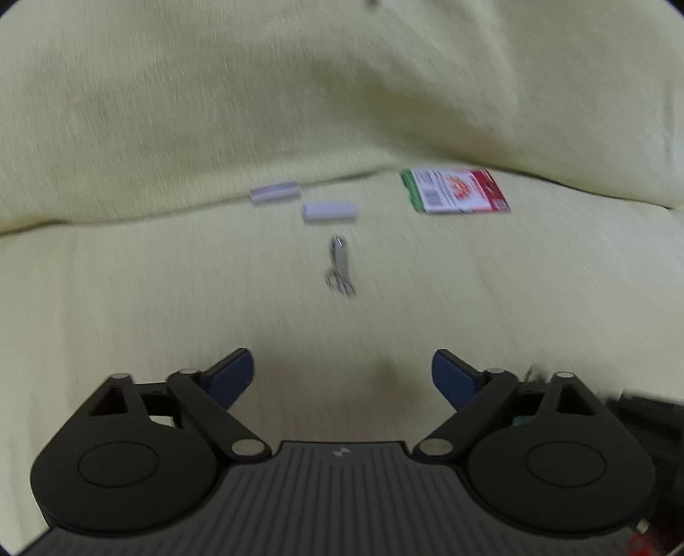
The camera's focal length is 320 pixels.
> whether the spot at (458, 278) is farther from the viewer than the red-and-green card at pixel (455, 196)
nope
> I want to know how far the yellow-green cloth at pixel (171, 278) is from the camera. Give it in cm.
Estimated at 23.6cm.
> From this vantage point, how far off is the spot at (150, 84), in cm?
About 20.1cm.
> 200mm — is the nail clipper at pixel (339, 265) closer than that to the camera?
nope
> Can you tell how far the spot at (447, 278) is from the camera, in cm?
The camera is 25.1cm from the spot at (447, 278).
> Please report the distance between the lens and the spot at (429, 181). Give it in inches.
13.0in or so.
